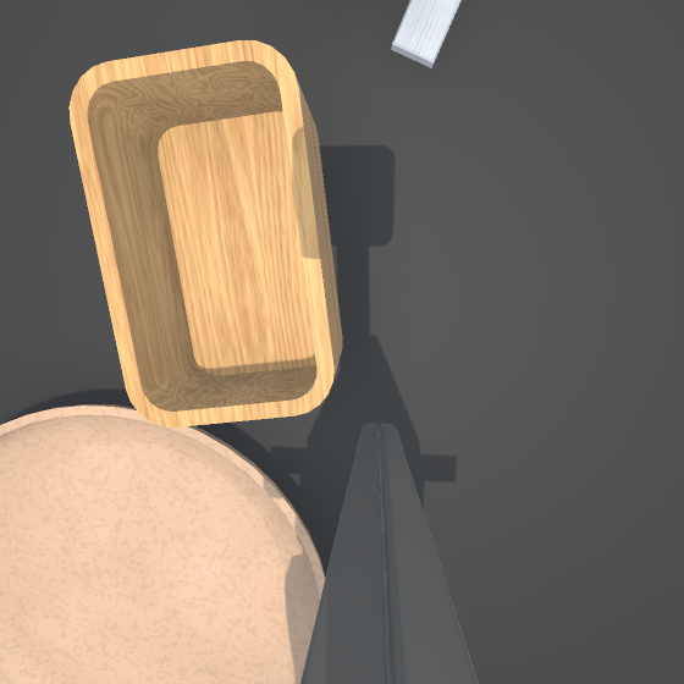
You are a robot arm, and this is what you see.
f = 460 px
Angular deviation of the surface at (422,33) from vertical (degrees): 90
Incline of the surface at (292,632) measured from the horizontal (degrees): 27
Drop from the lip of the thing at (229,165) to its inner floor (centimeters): 5.4
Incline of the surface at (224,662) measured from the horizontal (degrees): 0
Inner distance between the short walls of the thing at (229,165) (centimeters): 11.7
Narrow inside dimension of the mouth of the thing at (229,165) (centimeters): 6.8
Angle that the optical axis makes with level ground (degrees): 79
